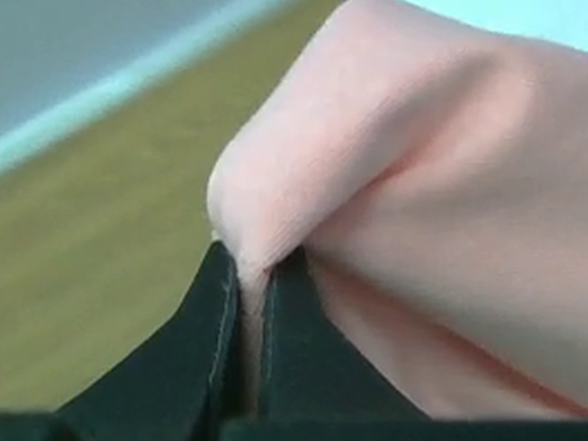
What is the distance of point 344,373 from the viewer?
0.092 metres

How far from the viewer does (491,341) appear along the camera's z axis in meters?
0.151

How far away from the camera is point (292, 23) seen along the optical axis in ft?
2.260

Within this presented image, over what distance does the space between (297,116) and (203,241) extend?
52.5cm

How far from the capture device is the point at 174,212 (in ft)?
2.239

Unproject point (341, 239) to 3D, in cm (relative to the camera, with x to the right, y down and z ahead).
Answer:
(0.8, 0.3, 13.9)

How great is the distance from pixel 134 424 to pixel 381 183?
0.071 metres

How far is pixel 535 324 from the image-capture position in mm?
148

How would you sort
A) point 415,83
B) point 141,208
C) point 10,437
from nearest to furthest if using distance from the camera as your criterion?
point 10,437, point 415,83, point 141,208

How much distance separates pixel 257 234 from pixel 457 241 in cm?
3.4

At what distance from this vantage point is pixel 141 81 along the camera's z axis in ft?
2.444

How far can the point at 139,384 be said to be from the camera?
8.9 cm

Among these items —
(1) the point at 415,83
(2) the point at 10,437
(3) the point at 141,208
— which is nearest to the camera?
(2) the point at 10,437

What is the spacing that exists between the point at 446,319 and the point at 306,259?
0.089 ft

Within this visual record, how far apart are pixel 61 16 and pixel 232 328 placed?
633 mm

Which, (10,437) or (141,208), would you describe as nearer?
(10,437)

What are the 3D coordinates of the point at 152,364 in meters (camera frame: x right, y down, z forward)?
(-0.015, 0.015, 0.095)

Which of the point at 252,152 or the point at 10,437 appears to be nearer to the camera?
the point at 10,437

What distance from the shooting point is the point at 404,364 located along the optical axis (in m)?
0.150

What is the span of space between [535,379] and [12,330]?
2.062ft

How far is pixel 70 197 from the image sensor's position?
0.737 metres

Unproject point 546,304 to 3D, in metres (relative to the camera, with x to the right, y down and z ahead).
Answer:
(0.042, 0.014, 0.147)
